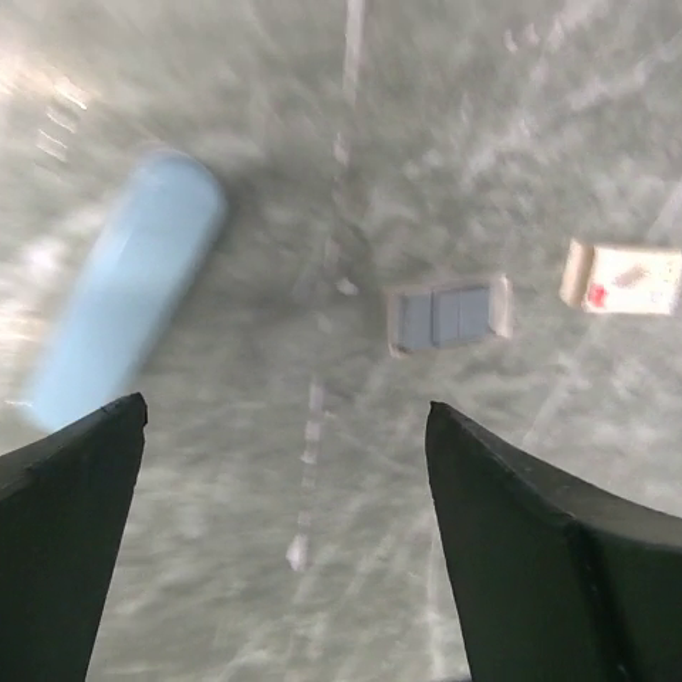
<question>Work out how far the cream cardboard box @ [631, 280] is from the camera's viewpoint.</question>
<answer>Roughly 267 millimetres from the viewpoint.</answer>
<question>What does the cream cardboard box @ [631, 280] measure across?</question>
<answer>Looks like 33 millimetres.</answer>
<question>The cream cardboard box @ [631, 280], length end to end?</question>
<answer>I'd say 58 millimetres.</answer>
